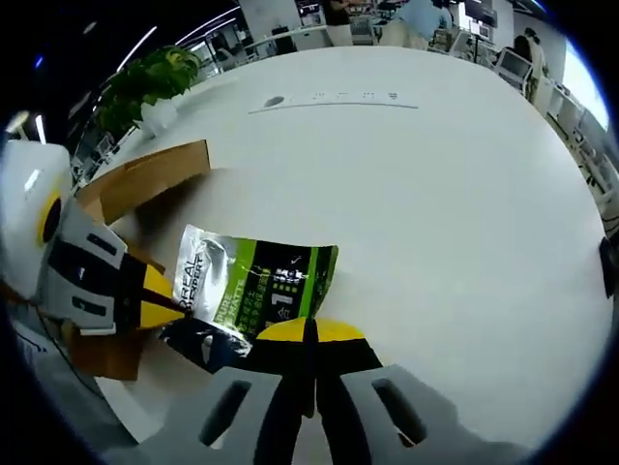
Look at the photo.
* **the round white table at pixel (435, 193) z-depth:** 159 mm
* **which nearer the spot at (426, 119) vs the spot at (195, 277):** The spot at (195, 277)
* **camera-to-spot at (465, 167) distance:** 165 mm
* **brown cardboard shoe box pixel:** (146, 179)
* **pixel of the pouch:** (250, 291)
